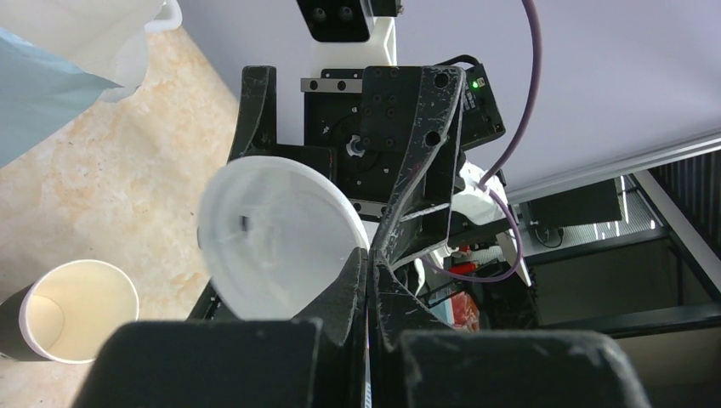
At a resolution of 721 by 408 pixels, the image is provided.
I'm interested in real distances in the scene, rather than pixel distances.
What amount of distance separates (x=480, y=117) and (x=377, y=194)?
0.101 metres

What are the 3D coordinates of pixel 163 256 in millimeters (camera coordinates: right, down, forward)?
(-285, 73, 513)

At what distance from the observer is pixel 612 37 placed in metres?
0.652

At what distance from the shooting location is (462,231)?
1.891 feet

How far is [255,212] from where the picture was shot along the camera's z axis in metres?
0.178

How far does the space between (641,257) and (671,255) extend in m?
0.285

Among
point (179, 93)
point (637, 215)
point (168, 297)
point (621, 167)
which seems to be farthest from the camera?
point (637, 215)

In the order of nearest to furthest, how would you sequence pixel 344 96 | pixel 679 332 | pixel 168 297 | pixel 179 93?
pixel 344 96
pixel 168 297
pixel 179 93
pixel 679 332

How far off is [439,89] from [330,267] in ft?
0.360

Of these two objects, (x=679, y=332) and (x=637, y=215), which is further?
(x=637, y=215)

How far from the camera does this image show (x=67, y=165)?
434 millimetres

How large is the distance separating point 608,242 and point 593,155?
14.490 feet

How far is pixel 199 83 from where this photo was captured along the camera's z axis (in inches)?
26.50

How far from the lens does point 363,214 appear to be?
9.93 inches

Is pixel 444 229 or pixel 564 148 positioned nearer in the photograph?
pixel 444 229

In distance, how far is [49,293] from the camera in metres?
0.375

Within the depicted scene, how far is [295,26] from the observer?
0.705 meters

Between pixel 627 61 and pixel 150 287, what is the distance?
0.879 metres

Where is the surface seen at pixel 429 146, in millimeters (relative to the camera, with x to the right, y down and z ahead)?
(33, -30, 191)

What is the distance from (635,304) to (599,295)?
0.361 meters

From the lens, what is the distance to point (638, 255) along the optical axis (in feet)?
13.926

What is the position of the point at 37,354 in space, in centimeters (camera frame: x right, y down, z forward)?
(-26.7, 12.2, 29.6)

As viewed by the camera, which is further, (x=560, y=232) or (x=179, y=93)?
(x=560, y=232)
